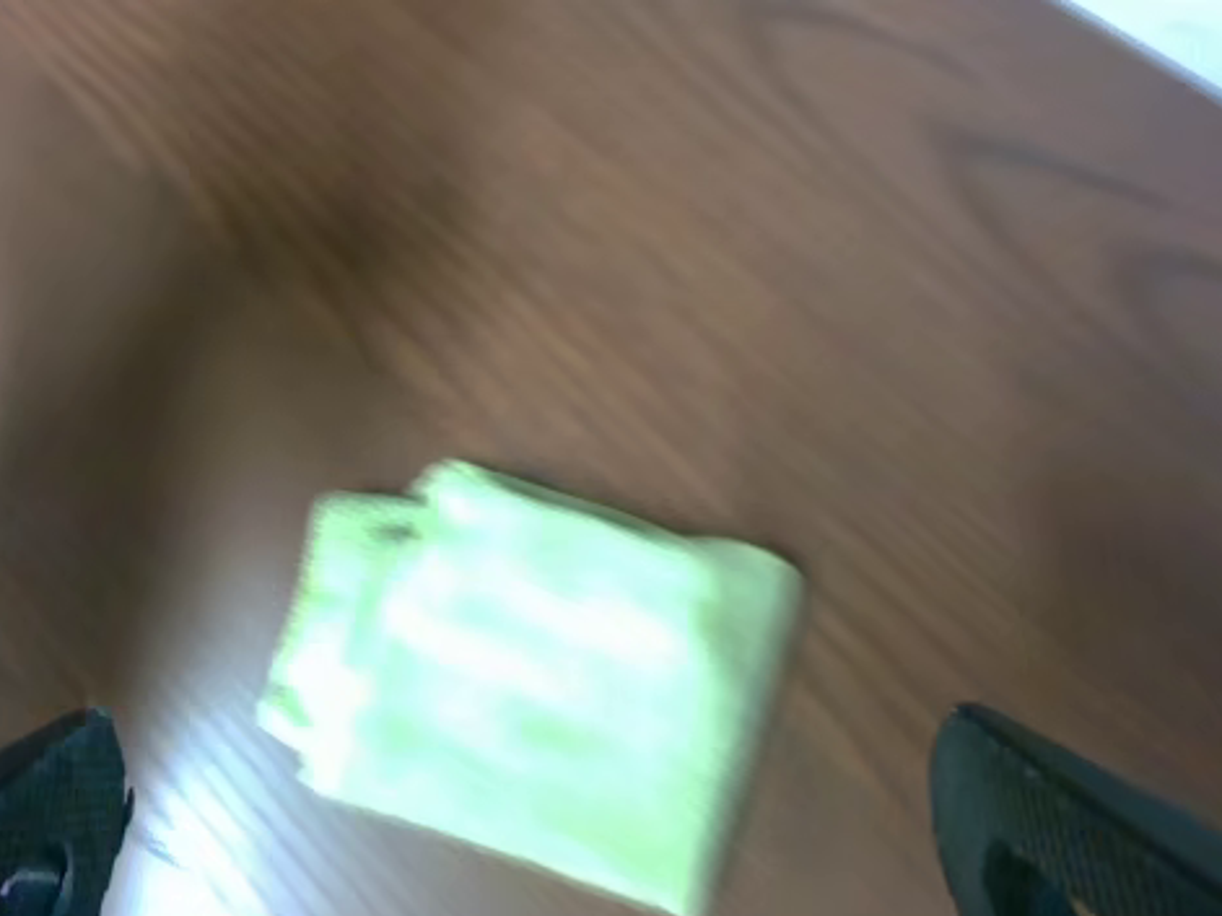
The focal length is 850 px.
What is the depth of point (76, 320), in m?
0.353
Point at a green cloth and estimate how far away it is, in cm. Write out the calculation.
Location: (530, 660)
Endpoints: (469, 839), (574, 502)
Apparent size = √((574 − 469)² + (839 − 502)²) = 353 px
Real size ≈ 12.2 cm
Distance from the camera = focal length × real size ÷ apparent size = 850 × 12.2 ÷ 353 = 29.4 cm
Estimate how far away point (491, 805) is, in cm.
28.8
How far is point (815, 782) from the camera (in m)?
0.298
